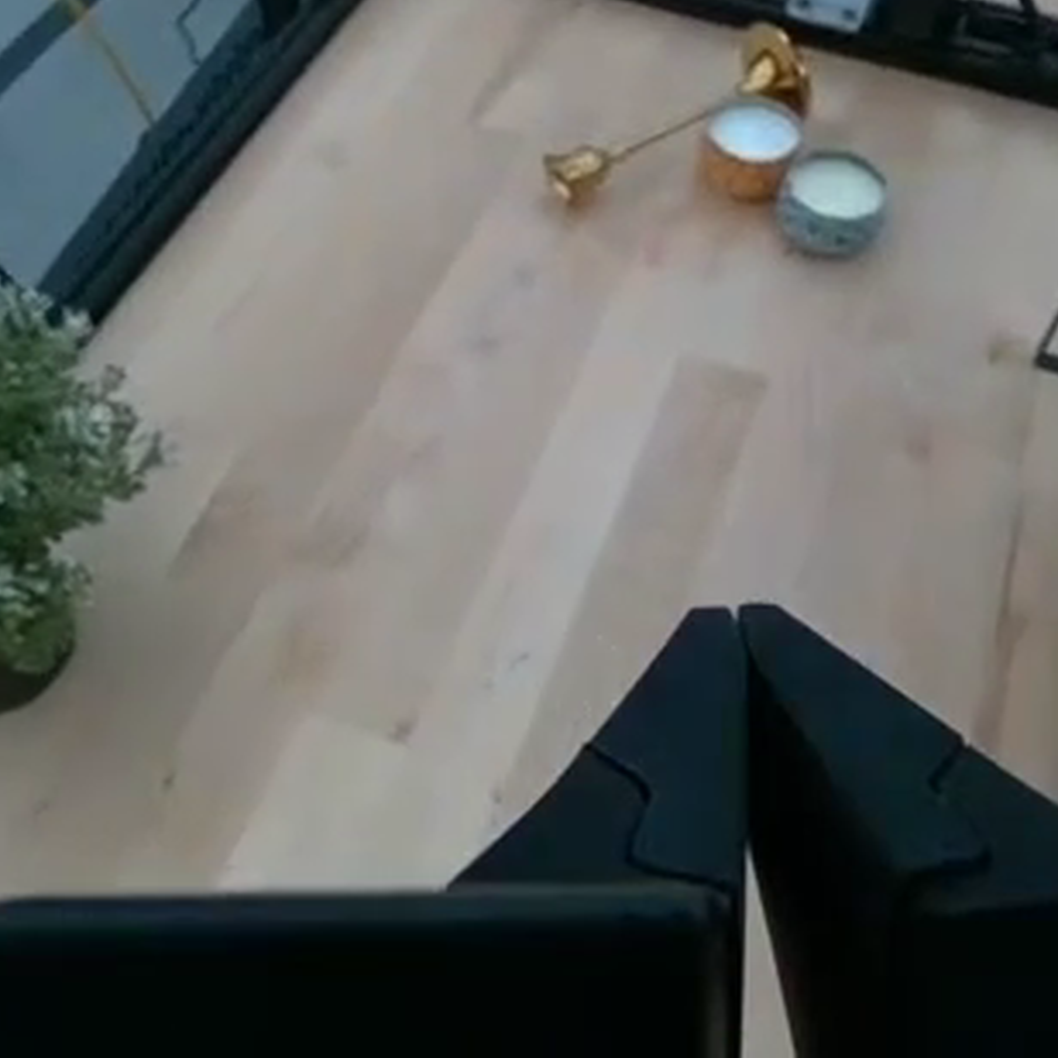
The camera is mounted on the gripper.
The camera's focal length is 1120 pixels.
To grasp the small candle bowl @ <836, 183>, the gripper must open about 61 millimetres.
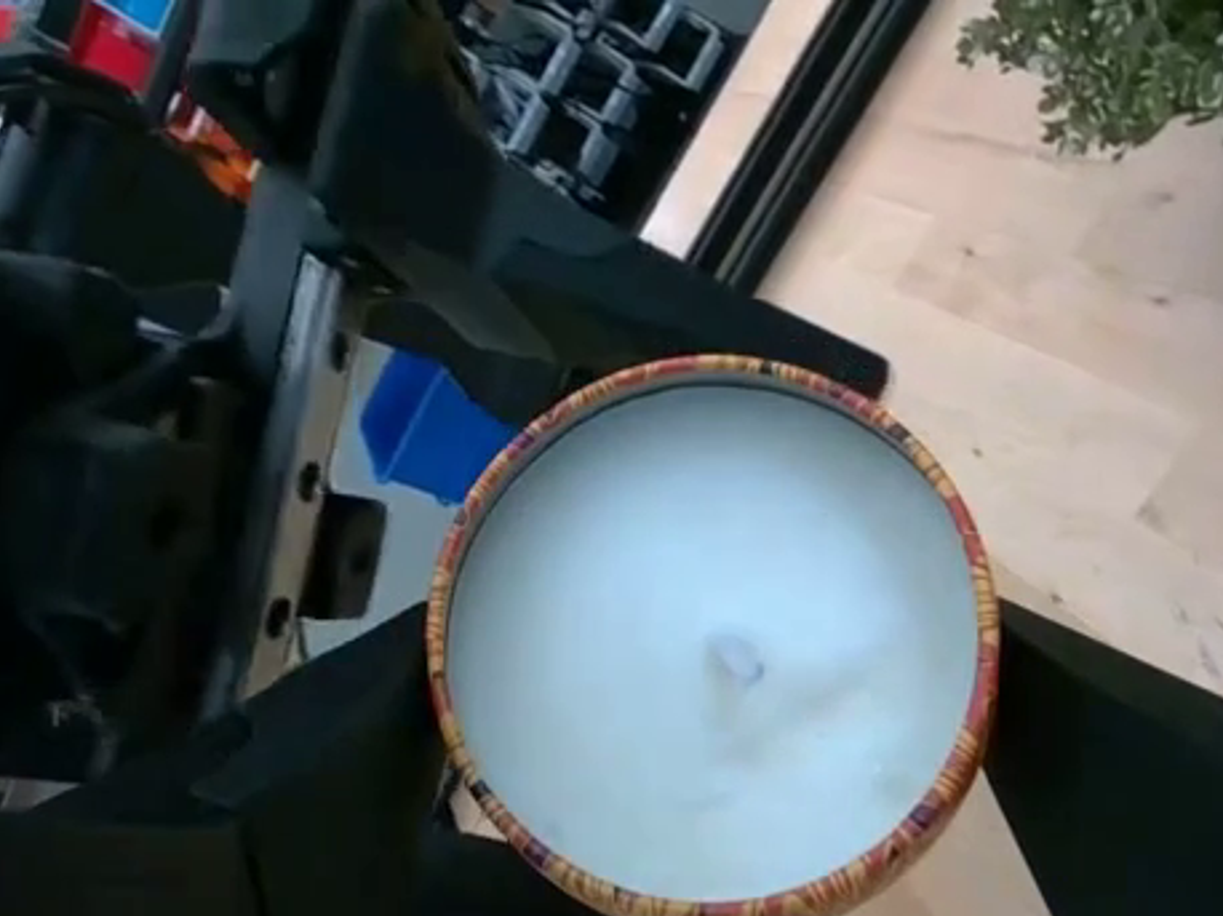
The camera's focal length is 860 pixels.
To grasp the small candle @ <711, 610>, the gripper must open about 53 millimetres.
